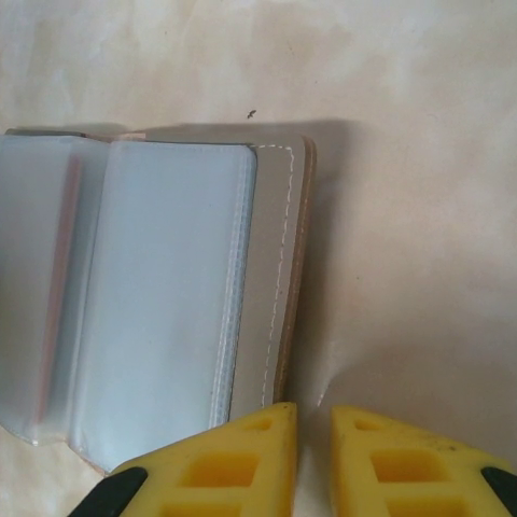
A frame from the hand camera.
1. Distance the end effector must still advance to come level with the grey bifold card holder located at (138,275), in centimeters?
2.9 centimeters along the approach axis.
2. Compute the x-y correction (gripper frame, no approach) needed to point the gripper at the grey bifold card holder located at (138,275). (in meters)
You'd move 0.046 meters left and 0.022 meters up.
